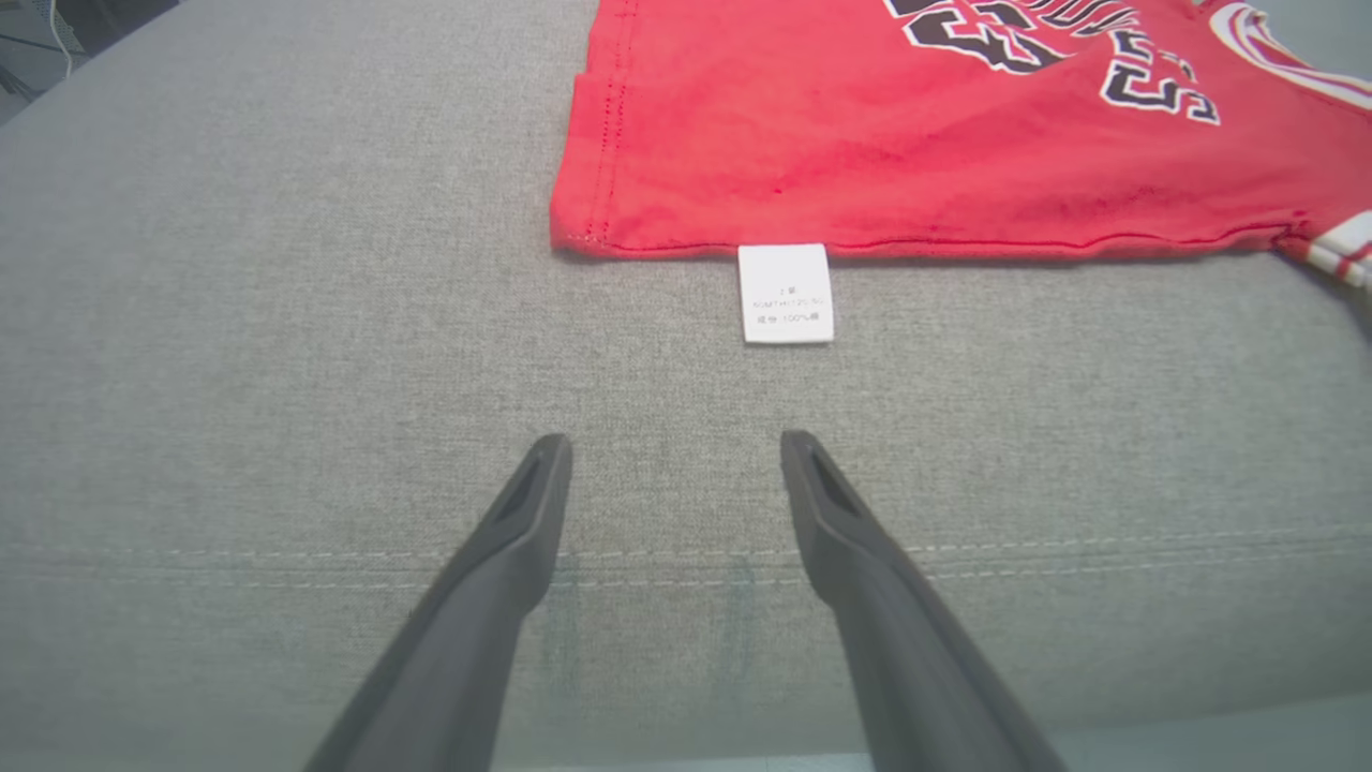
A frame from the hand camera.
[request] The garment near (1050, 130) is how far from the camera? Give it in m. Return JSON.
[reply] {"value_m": 0.196}
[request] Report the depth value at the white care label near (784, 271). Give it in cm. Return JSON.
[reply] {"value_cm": 15.4}
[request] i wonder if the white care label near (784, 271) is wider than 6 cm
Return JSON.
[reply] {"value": false}
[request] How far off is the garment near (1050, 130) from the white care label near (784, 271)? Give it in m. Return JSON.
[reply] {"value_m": 0.135}
